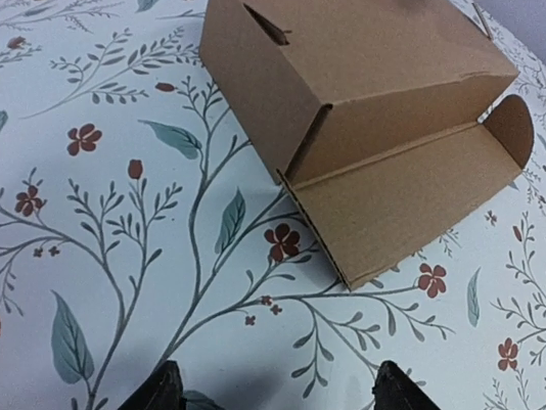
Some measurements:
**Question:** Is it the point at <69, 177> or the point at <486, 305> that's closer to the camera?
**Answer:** The point at <69, 177>.

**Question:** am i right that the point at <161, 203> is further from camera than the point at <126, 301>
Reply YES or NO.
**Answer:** YES.

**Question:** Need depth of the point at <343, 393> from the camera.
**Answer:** 114mm.

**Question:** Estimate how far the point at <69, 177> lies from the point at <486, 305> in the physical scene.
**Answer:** 202mm.

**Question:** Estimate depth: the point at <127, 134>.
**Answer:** 141mm.

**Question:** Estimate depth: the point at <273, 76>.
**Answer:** 123mm.

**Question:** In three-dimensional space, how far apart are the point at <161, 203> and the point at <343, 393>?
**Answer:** 100mm.

